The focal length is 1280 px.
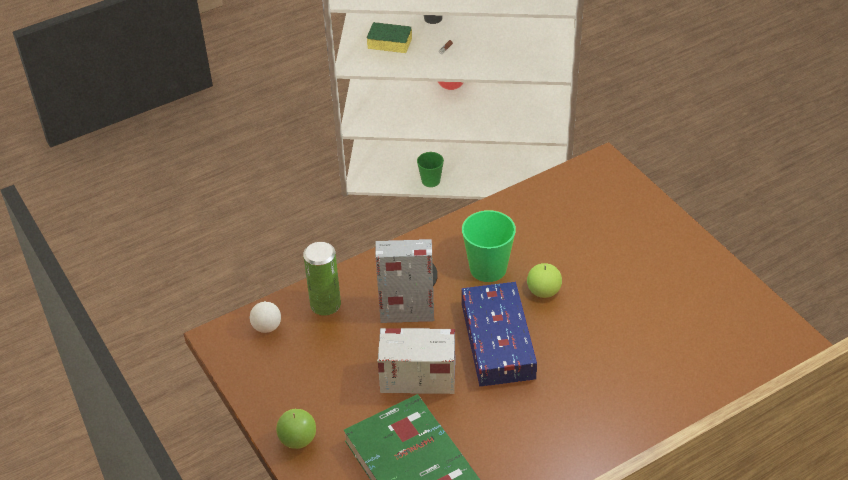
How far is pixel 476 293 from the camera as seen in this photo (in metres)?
2.163

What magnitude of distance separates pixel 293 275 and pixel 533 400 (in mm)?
1465

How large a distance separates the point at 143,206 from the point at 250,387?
64.77 inches

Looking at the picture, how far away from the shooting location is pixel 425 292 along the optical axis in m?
2.126

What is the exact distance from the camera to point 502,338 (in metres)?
2.092

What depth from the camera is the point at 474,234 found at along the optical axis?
7.351 ft

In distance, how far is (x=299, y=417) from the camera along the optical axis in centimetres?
197.5

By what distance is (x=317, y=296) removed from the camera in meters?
2.156

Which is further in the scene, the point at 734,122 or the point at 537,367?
the point at 734,122

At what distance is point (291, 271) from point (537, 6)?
0.951 meters

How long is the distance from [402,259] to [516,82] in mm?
1330

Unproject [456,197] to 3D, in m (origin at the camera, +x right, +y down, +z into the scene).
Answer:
(0.091, -0.119, 3.604)

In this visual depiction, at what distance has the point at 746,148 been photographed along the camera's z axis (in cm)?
372.0

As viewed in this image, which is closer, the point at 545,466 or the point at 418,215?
the point at 545,466

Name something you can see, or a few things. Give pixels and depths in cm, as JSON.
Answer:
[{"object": "ball", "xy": [265, 317], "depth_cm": 213.5}]

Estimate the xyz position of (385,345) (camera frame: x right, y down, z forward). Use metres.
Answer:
(-0.061, 0.167, 2.037)

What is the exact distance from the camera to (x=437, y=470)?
1.931 metres

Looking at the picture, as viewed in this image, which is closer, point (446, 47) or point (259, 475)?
point (259, 475)
